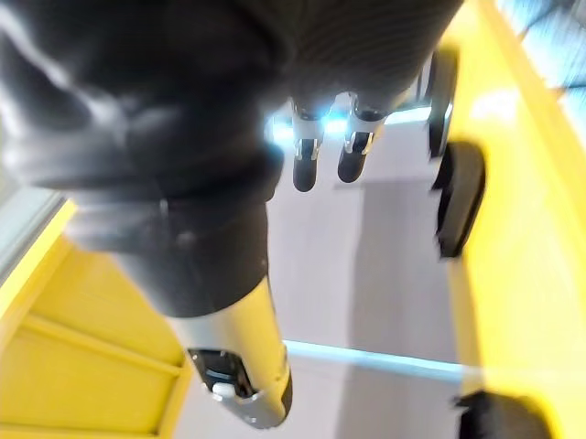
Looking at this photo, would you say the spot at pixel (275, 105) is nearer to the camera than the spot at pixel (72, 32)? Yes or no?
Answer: No
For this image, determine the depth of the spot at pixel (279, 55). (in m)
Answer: 0.118
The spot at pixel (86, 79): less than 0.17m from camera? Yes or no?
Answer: Yes
